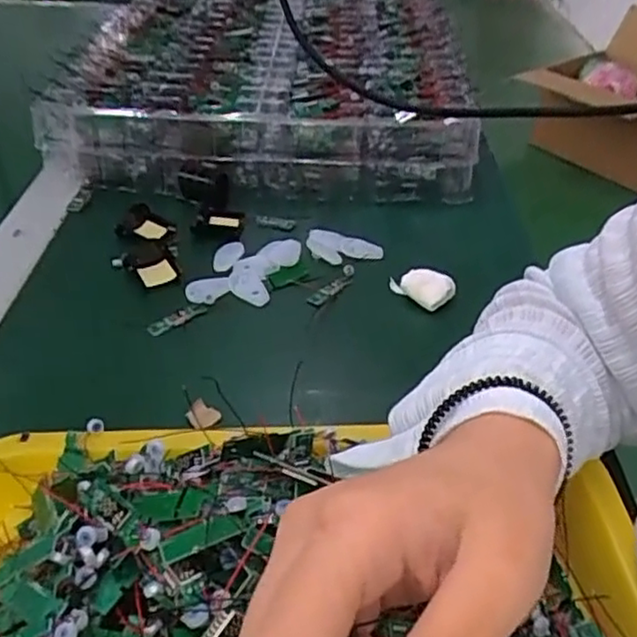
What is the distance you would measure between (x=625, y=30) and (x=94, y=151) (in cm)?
237.2

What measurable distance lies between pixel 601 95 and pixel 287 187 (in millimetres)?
1942

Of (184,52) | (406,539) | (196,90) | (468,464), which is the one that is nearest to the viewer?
(406,539)

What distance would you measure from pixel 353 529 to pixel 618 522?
0.674ft

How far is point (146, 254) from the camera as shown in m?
0.526

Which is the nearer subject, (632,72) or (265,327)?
(265,327)

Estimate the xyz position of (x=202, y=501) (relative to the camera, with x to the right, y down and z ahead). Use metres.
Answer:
(-0.046, 0.073, 0.261)

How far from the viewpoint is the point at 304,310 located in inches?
18.86

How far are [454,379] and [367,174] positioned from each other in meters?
0.365

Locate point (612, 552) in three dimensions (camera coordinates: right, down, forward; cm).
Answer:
(13.5, 10.8, 30.0)

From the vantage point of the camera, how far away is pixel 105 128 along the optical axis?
0.584 m

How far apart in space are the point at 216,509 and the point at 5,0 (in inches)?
51.01

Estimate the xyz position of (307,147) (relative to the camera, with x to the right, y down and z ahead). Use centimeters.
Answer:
(-1.0, -15.6, 60.4)

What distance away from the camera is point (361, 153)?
610 mm

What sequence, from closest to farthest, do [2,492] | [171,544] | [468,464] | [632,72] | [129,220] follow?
1. [468,464]
2. [171,544]
3. [2,492]
4. [129,220]
5. [632,72]

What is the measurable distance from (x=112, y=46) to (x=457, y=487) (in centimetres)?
70.9

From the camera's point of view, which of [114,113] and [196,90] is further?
[196,90]

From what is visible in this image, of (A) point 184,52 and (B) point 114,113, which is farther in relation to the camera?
(A) point 184,52

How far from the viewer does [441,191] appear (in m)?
0.614

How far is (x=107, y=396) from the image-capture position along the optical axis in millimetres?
427

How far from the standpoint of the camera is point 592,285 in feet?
1.043

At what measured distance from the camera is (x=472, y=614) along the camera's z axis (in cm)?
15.1

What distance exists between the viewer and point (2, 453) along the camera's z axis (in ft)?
1.109
